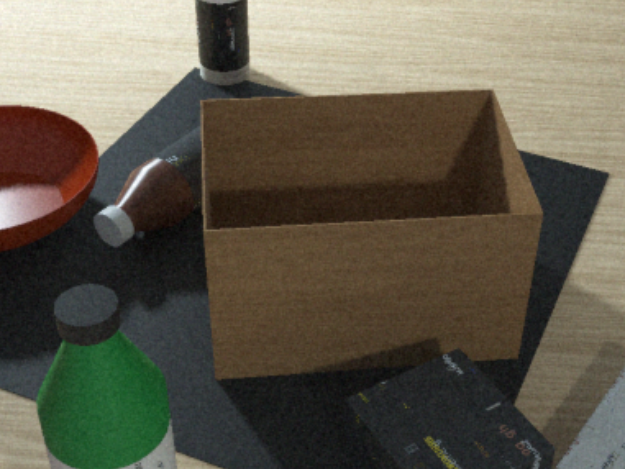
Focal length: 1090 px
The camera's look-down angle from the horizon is 39 deg.
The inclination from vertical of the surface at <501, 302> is 0 deg.
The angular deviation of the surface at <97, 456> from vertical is 0 deg.
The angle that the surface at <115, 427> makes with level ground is 64 deg.
